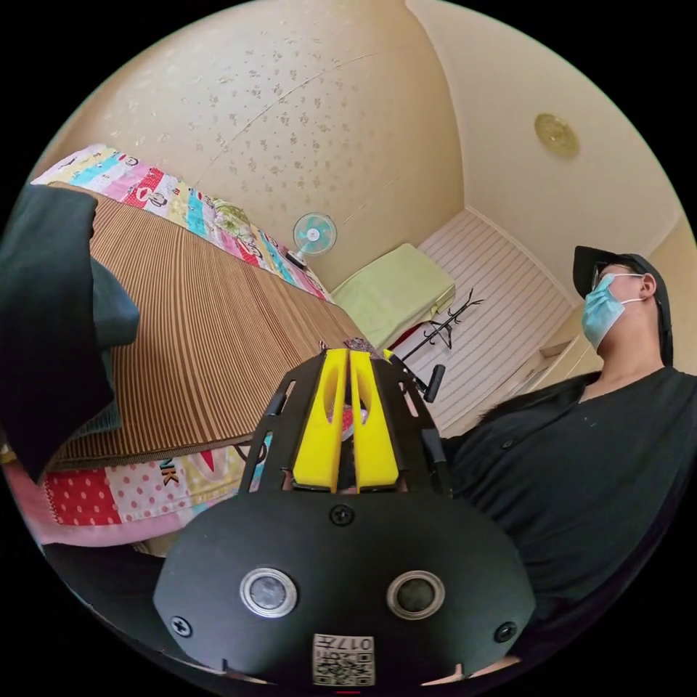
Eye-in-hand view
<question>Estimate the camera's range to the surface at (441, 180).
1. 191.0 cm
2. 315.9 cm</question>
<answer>1. 191.0 cm</answer>
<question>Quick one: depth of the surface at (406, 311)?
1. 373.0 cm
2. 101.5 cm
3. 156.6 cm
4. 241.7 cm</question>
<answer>4. 241.7 cm</answer>
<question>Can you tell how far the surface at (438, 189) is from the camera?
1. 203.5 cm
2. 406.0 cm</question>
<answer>1. 203.5 cm</answer>
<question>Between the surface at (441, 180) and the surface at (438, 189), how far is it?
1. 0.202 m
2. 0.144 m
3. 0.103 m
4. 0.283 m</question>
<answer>2. 0.144 m</answer>
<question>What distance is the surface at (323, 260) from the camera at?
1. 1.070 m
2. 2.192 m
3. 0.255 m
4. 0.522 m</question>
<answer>2. 2.192 m</answer>
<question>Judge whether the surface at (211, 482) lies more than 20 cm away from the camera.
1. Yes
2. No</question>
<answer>1. Yes</answer>
